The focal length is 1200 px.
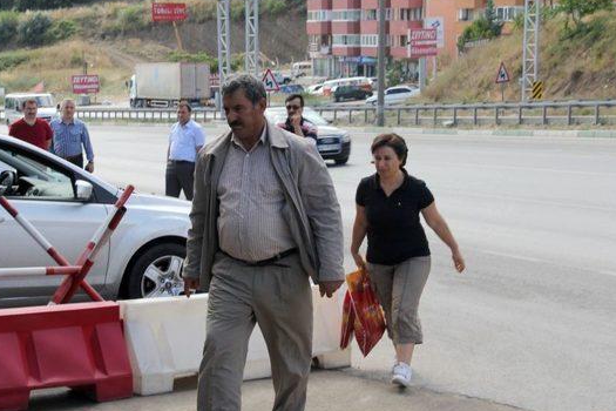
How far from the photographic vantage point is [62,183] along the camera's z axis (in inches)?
360

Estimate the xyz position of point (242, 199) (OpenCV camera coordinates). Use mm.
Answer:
(-309, -30, 5625)

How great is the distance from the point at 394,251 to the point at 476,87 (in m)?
54.8

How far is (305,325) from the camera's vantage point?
19.2ft

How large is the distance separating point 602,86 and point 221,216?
49927 millimetres

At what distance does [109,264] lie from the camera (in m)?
9.11

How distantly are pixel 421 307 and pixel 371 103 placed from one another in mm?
62013

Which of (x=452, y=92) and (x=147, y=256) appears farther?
(x=452, y=92)

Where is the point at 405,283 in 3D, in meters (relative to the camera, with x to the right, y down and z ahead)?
(0.61, 0.49, 7.44)

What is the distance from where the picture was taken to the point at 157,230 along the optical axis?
9.22 metres

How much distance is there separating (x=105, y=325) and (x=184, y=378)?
2.63 ft

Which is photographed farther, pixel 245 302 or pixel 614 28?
pixel 614 28

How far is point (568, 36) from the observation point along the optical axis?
58583mm

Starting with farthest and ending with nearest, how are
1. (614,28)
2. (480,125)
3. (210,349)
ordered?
(614,28) → (480,125) → (210,349)

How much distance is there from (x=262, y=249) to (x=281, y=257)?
0.12 meters

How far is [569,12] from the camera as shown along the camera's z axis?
194ft

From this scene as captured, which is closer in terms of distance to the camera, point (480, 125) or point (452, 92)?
point (480, 125)

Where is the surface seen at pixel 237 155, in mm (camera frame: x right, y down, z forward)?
(-336, -238, 5709)

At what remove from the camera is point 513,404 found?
708cm

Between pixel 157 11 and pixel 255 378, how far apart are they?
183 ft

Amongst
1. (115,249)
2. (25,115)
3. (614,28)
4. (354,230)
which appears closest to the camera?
(354,230)

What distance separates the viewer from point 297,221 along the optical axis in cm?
566

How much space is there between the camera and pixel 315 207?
5.78 metres
